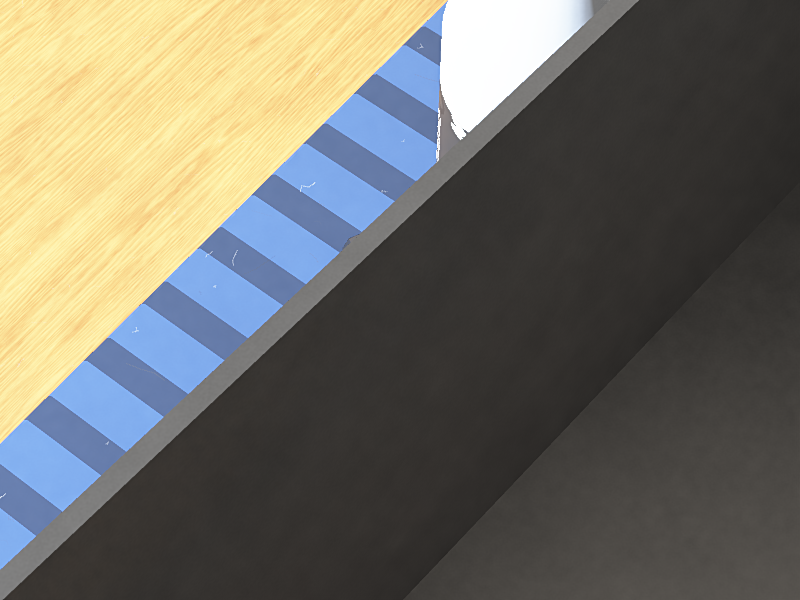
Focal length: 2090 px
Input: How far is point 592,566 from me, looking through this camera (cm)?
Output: 66.7 centimetres
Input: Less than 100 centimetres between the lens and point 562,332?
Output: yes
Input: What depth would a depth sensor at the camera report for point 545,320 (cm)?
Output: 60.5 centimetres
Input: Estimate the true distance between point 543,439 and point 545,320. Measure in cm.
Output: 8.5 centimetres
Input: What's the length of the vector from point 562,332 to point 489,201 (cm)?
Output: 12.2 centimetres
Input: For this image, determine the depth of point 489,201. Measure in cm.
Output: 51.1 centimetres
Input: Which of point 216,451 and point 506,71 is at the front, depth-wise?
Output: point 216,451
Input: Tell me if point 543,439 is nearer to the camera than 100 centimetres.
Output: yes
